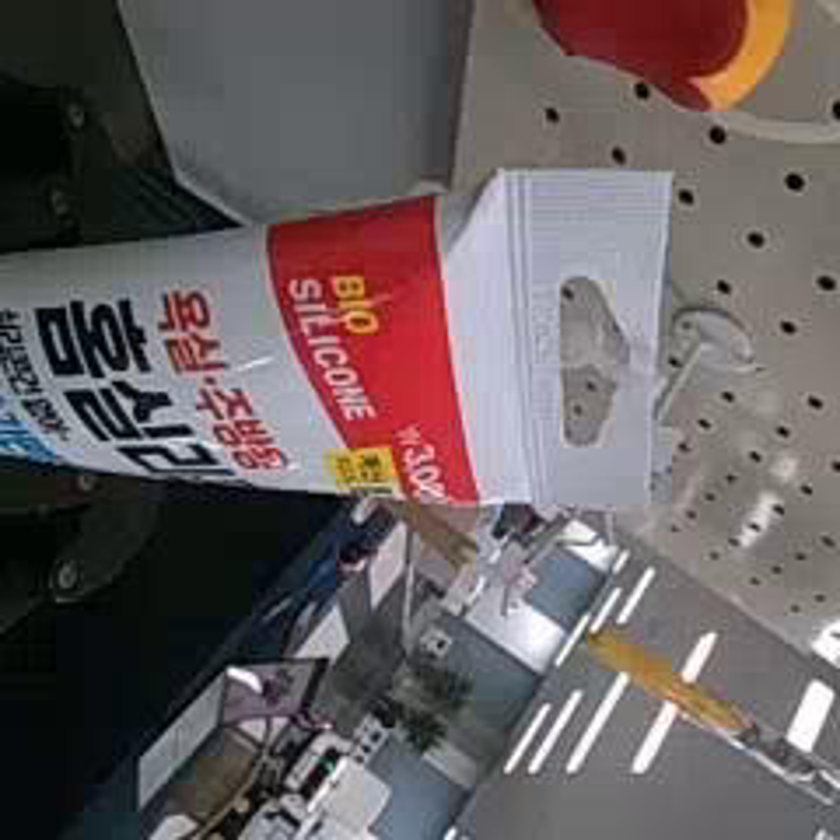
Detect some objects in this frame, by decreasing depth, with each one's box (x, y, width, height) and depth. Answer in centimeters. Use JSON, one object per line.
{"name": "green plant", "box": [410, 654, 62, 64], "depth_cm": 618.2}
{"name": "green plant", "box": [402, 707, 46, 45], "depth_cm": 601.4}
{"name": "white pegboard hook", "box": [654, 308, 106, 116], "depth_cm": 31.7}

